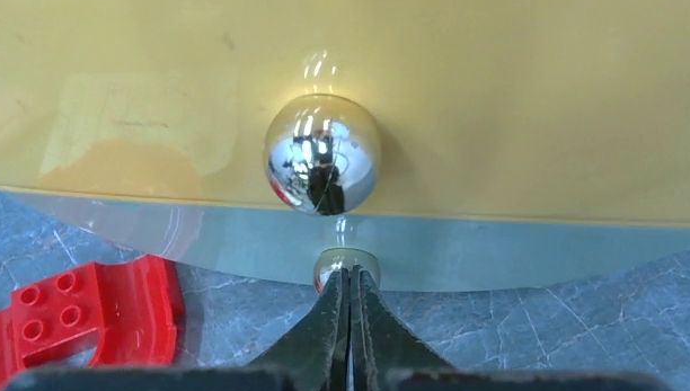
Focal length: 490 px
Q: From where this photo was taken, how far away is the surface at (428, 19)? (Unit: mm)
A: Roughly 90mm from the viewpoint.
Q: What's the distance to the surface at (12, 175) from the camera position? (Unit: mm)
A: 142mm.
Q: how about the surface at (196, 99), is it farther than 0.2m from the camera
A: No
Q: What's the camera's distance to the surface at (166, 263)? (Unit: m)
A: It's 0.218m away.
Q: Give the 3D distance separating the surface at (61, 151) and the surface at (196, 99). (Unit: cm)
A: Around 5.0cm, point to point.
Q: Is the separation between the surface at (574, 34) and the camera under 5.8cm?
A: No
